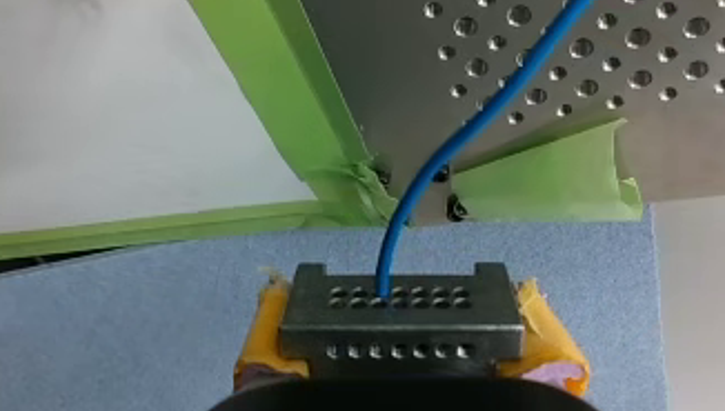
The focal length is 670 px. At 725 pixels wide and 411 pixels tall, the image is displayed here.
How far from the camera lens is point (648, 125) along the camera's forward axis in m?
0.28

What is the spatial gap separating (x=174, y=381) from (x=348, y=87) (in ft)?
0.94

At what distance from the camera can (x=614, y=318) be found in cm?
43.0

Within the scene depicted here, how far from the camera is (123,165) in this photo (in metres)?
0.36

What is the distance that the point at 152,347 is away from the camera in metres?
0.47

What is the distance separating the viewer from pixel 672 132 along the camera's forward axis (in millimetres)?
279

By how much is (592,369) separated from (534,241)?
128 millimetres

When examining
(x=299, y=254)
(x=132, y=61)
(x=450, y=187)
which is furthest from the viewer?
(x=299, y=254)

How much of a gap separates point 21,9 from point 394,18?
0.518 ft

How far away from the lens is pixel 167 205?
384mm

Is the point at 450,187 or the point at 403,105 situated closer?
the point at 403,105

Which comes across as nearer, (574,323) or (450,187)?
(450,187)

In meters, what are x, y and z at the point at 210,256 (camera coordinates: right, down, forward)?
(-0.095, 0.032, 0.421)

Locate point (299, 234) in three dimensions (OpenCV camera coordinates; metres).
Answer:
(-0.038, 0.017, 0.398)

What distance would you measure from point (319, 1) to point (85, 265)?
269 millimetres

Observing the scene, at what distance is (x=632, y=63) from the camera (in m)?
0.26

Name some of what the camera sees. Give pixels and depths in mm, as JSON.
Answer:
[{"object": "green tape", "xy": [272, 63], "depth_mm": 284}]

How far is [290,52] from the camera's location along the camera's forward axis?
277 mm
